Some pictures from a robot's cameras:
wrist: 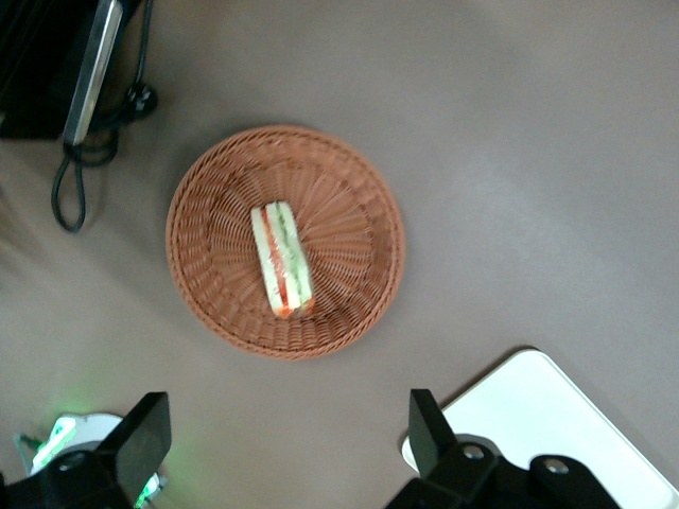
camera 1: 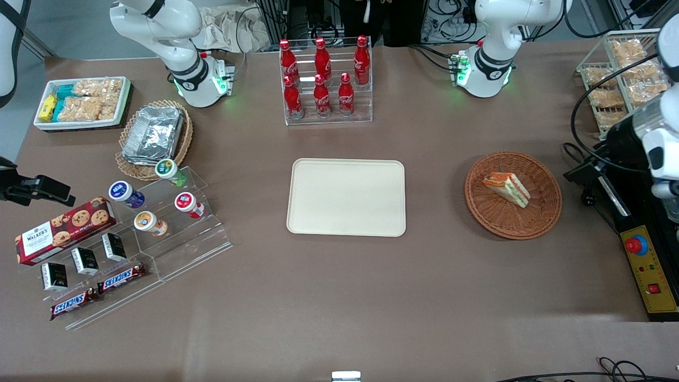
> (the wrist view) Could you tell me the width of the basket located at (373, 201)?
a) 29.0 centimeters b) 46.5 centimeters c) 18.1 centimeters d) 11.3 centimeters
a
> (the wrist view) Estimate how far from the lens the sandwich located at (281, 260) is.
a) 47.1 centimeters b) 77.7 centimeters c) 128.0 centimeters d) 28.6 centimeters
a
